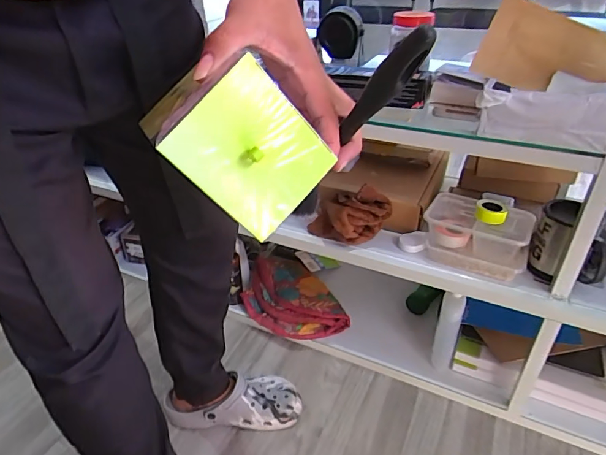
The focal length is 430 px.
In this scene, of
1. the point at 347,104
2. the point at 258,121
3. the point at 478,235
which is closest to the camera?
the point at 258,121

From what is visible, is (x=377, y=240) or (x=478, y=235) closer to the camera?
(x=478, y=235)

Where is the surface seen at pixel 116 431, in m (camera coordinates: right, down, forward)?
(-0.243, 0.265, 0.556)

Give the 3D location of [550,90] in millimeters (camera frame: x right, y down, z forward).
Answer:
(323, -179, 558)

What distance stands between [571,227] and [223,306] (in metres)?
0.544

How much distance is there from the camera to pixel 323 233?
2.730 ft

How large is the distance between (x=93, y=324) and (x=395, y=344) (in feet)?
2.396

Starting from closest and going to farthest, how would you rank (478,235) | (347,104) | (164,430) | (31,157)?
(347,104) < (31,157) < (164,430) < (478,235)

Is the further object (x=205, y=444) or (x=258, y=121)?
(x=205, y=444)

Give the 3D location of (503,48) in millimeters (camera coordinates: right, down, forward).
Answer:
(273, -243, 580)

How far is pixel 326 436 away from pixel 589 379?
1.717 ft

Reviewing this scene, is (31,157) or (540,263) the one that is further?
(540,263)

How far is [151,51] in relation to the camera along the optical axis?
0.433m

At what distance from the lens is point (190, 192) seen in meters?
0.525

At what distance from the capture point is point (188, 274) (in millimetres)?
601

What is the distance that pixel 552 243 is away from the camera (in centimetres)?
65.1

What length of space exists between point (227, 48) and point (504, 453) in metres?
0.856

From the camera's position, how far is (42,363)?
483mm

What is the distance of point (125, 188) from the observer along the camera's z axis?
53.9cm

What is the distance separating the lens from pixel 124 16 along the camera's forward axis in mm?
406

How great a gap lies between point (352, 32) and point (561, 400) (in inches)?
32.53

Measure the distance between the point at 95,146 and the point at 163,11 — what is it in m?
0.169

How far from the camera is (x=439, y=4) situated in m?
2.159
